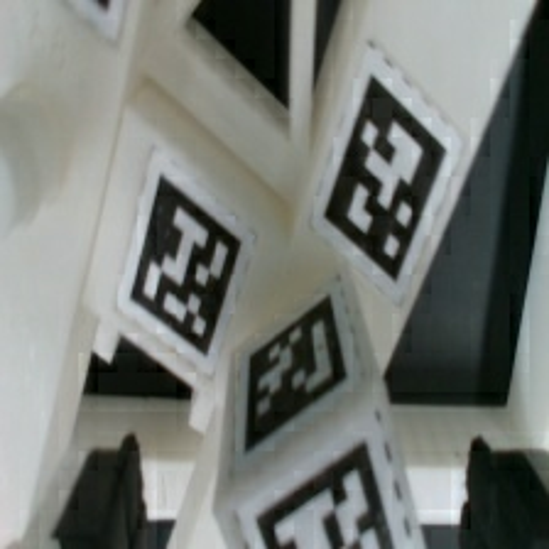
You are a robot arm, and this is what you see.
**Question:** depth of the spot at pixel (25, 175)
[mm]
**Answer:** 84 mm.

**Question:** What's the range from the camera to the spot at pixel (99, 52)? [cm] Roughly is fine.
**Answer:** 9 cm.

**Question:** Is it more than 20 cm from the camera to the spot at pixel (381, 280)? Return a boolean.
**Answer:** False

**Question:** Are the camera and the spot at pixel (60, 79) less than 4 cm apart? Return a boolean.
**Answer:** False

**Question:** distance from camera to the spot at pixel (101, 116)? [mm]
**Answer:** 91 mm.

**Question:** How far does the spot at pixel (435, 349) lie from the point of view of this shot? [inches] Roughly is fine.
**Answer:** 8 in.

